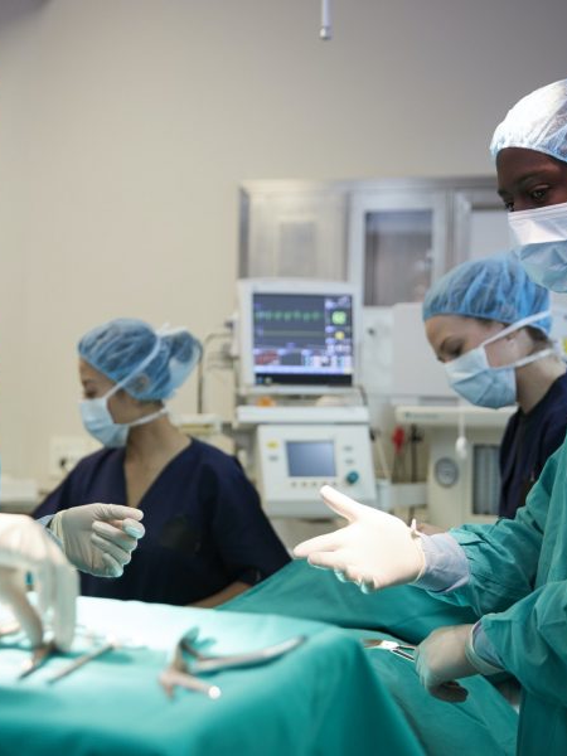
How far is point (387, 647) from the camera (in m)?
1.897
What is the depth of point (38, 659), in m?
0.844
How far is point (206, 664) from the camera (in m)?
0.813
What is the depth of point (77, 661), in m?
0.857
